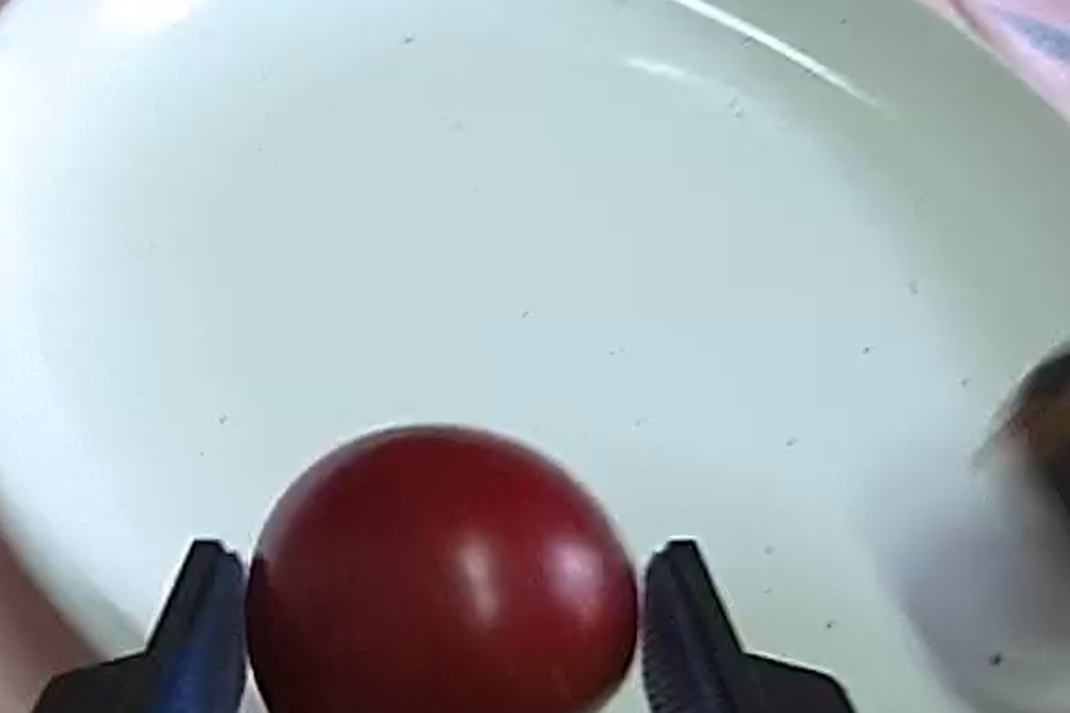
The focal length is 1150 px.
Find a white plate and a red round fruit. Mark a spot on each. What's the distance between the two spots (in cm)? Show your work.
White plate: at (497, 111), depth ≈ 25.4 cm
Red round fruit: at (441, 615), depth ≈ 10.0 cm
Offset across the image ≈ 7.0 cm
Depth offset = 25.4 − 10.0 = 15.4 cm
Total distance = √(offset across the image² + depth offset²) = √(7.0² + 15.4²) = 16.9 cm
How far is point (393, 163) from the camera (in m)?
0.236
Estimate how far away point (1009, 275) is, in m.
0.247
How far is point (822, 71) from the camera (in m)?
0.284
